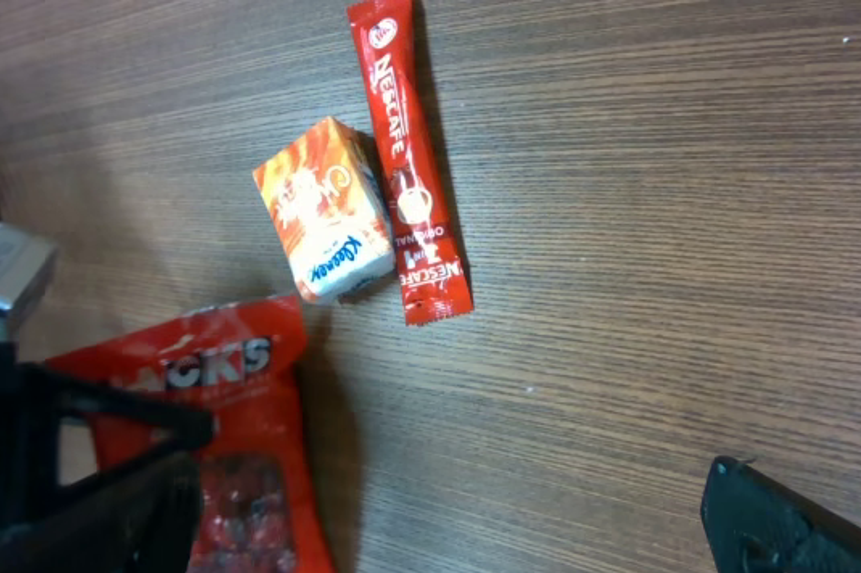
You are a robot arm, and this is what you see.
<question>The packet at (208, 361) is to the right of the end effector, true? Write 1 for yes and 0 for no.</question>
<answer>0</answer>
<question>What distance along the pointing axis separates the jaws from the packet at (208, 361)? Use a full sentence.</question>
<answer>Looking down the gripper's axis, the fingertips are behind the packet at (208, 361) by 140 mm.</answer>
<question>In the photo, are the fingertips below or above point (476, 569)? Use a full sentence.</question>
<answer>The fingertips appear above point (476, 569) in the photo.</answer>
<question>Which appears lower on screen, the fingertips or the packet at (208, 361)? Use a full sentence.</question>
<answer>The fingertips are lower in the image.</answer>
